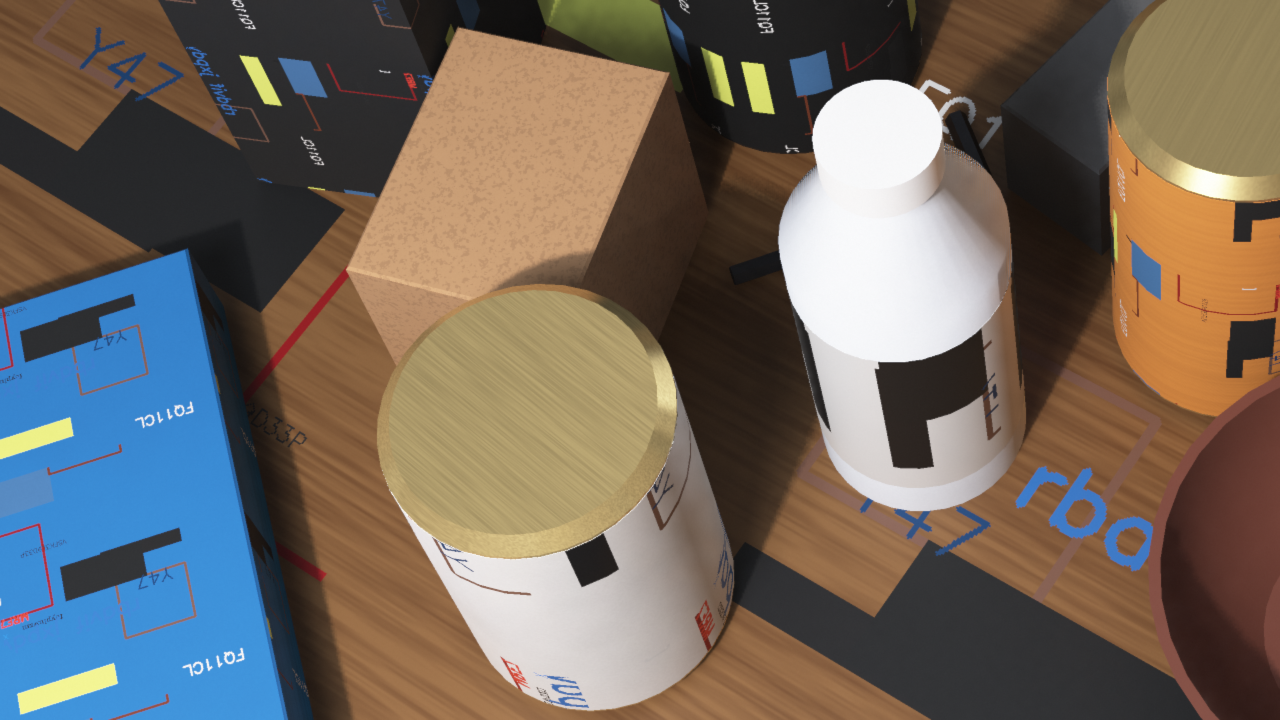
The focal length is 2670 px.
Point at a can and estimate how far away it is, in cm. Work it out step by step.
Pixel: (559, 494)
Edge pixels: (437, 570), (689, 424)
Size in pixels = sqrt((689 - 437)^2 + (570 - 424)^2) = 291 px
Actual size: about 7.2 cm
Distance = focal length * actual size / size in pixels = 2670 * 7.2 / 291 = 66.1 cm
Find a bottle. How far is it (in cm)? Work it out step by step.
Pixel: (905, 302)
Edge pixels: (792, 309), (1014, 281)
Size in pixels = sqrt((1014 - 792)^2 + (309 - 281)^2) = 224 px
Actual size: about 5.5 cm
Distance = focal length * actual size / size in pixels = 2670 * 5.5 / 224 = 65.6 cm
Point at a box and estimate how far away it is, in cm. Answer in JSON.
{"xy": [532, 188], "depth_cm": 71.2}
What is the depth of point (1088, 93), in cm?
73.3
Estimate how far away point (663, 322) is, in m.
0.77
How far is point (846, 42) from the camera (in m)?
0.75
